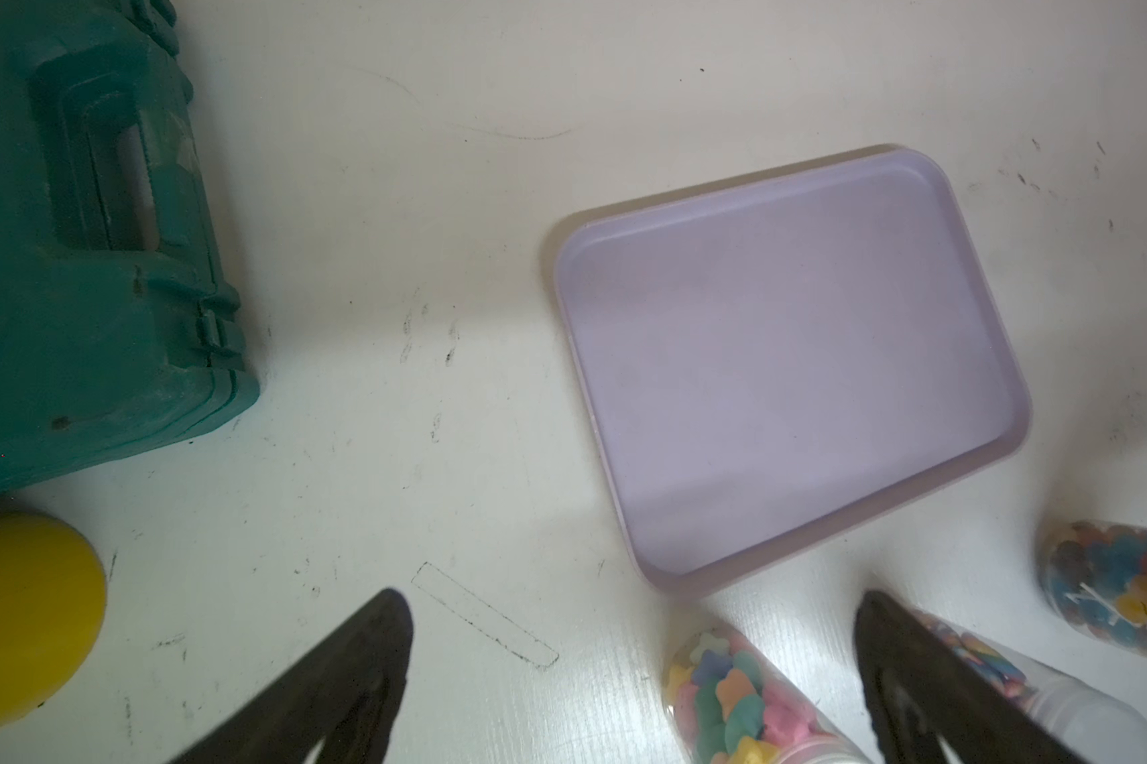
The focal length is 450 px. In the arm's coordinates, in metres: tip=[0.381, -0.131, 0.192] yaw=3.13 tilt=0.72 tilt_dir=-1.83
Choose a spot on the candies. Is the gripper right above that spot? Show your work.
Candies: at (1135, 599)
Going straight down, the gripper lands at: (571, 522)
Gap right in the image ≈ 0.323 m
Gap up in the image ≈ -0.041 m
Image right, in the arm's axes = (cos(yaw), sin(yaw)) = (cos(3.13), sin(3.13)) = (-1.000, 0.012)
Image up, in the arm's axes = (-sin(yaw), cos(yaw)) = (-0.012, -1.000)
Move = gap right · image right + gap up · image up = 0.323 · (-1.000, 0.012) + (-0.041) · (-0.012, -1.000) = (-0.323, 0.045) m
Target = tip + move = (0.381, -0.131) + (-0.323, 0.045) = (0.058, -0.086) m
Distance to move = √((-0.323)² + 0.045²) = 0.326 m
Lined up (within 0.02 m)? 0.326 ≥ 0.02, so no
